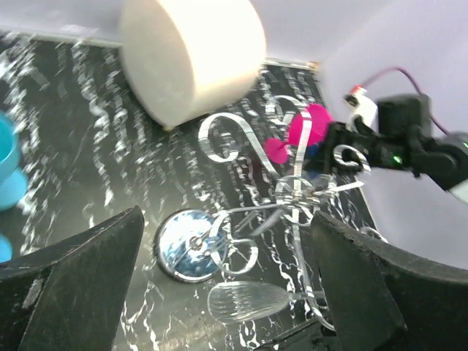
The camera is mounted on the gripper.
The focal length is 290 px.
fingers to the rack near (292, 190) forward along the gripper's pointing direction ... 10.6 cm
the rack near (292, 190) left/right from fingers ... right: 6.9 cm
